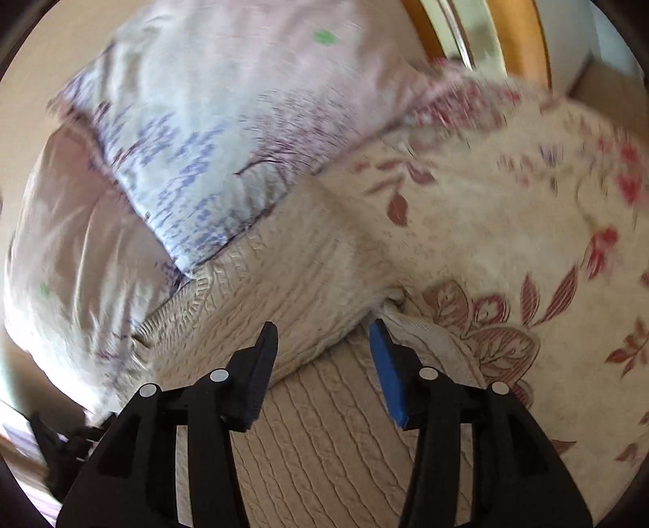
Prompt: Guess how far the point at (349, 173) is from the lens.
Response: ~24.6 centimetres

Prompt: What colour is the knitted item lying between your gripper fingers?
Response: The knitted item is beige.

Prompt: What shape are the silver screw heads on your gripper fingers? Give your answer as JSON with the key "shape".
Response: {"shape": "round"}

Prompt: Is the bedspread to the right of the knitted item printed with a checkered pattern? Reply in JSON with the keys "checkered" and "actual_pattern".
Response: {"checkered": false, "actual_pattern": "flowers and leaves"}

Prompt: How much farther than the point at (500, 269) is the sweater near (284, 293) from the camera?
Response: ~6.2 centimetres

